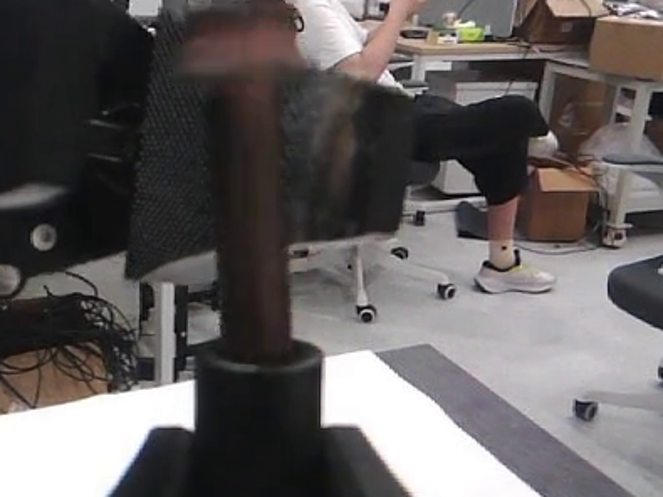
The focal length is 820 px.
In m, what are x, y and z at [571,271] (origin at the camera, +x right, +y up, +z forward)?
(0.868, -0.084, 3.097)

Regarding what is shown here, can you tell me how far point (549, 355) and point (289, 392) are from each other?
96.78 inches

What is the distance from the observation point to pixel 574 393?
2258mm

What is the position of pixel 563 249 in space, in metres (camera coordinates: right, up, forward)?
(0.898, -0.004, 3.320)

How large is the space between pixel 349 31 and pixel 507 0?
4.875ft

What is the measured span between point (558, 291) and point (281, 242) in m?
2.920

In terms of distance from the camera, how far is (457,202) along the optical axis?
3.669 m

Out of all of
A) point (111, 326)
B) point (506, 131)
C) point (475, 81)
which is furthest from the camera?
point (475, 81)

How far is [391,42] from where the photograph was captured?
91.52 inches

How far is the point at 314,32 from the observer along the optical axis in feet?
7.642

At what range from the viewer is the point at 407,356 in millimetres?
868

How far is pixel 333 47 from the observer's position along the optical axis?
233.3 centimetres

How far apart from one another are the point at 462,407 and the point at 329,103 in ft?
2.251

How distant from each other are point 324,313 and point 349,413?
1.876 meters

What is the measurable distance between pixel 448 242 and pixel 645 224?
2.618ft

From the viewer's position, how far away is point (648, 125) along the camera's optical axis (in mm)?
3675

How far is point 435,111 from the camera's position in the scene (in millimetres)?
2523

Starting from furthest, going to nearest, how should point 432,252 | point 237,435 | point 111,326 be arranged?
1. point 432,252
2. point 111,326
3. point 237,435

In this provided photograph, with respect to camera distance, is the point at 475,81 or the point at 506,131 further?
the point at 475,81

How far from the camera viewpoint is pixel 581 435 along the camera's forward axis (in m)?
2.063

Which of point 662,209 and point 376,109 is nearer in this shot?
point 376,109

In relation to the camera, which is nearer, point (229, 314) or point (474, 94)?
point (229, 314)

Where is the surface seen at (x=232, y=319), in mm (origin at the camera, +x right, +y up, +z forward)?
(-13, -9, 107)
